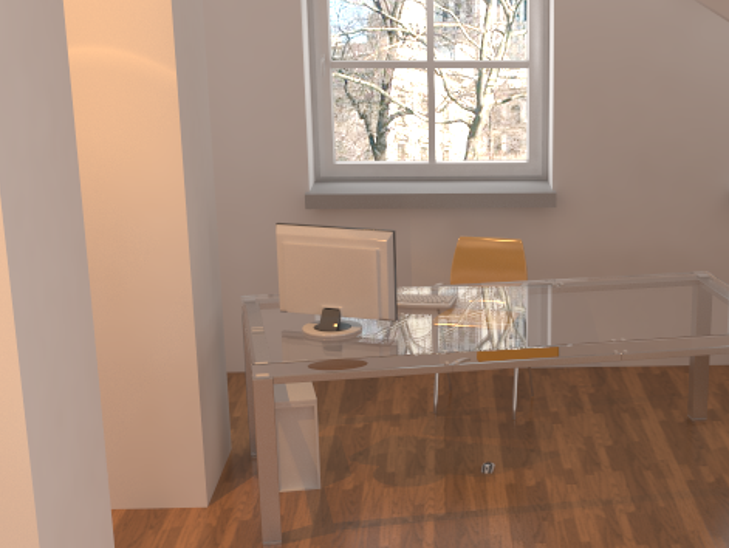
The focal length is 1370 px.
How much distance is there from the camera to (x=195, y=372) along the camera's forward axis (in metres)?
5.72

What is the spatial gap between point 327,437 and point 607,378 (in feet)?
5.55

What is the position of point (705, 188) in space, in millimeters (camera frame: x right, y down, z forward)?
(1844, -472, 7343)

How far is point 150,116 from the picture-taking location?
5.49 m

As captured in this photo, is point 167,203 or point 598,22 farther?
point 598,22

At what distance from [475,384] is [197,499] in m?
2.03

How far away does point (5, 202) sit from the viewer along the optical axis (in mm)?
3330

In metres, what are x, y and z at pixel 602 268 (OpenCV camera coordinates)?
(1.31, -0.03, 7.48)

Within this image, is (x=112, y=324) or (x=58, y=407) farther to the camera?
(x=112, y=324)

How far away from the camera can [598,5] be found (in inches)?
282

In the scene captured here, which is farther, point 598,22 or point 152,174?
point 598,22

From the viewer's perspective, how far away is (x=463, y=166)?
7.73 m

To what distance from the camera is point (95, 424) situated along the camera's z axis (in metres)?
4.07

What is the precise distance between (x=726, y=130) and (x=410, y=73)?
272 cm

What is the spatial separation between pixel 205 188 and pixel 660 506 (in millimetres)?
2359

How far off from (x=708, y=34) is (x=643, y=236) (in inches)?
44.0

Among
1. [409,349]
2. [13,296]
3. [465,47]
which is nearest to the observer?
[13,296]

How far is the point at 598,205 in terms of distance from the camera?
24.3ft

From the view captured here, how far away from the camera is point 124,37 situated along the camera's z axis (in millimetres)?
5426

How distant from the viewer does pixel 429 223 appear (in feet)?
24.5

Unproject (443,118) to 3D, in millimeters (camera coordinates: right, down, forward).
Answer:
(543, -1055, 9442)

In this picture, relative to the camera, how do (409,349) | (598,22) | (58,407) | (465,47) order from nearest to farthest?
(58,407), (409,349), (598,22), (465,47)

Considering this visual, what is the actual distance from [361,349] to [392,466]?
994mm
